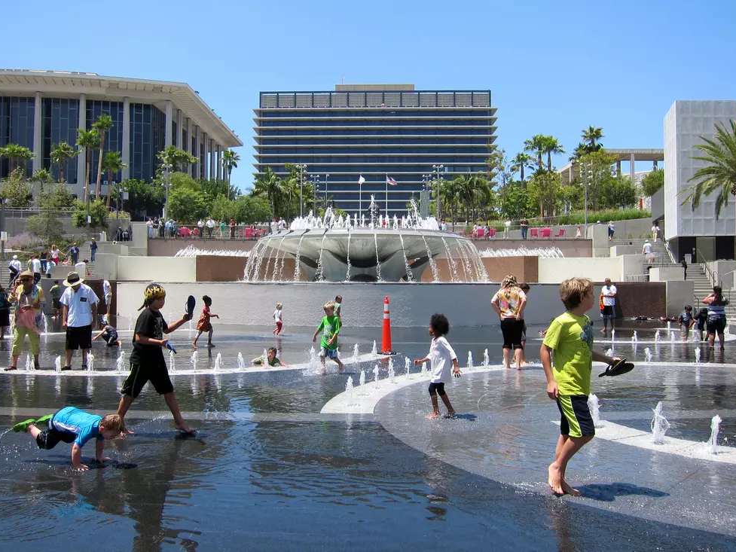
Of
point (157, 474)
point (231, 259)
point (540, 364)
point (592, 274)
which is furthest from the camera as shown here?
point (592, 274)

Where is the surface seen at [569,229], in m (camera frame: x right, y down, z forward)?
(14.44, -3.35, 51.64)

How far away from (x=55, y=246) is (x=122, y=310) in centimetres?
1334

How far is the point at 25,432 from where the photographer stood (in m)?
6.09

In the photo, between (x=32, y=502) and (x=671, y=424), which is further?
(x=671, y=424)

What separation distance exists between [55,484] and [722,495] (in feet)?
15.1

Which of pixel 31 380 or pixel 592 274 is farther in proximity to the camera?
pixel 592 274

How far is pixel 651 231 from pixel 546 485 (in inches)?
1929

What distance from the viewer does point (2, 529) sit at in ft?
13.2

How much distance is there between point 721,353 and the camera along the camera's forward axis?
46.7 feet

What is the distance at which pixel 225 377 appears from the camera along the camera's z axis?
10.4 metres

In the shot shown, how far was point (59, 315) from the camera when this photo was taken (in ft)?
68.3

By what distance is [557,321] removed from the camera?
4.97m

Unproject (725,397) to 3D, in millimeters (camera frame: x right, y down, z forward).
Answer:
(4409, 1496, 8914)

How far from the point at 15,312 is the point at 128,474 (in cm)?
671

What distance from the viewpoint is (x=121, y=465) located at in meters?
5.48

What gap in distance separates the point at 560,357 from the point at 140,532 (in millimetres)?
2916

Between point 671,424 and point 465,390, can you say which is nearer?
point 671,424

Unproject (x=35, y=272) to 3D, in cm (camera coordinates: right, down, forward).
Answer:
(-1206, -14, 2560)

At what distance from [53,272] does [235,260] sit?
7334mm

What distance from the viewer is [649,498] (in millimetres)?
4792

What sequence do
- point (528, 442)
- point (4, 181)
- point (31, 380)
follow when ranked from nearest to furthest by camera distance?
point (528, 442) < point (31, 380) < point (4, 181)

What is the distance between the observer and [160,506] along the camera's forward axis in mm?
4491
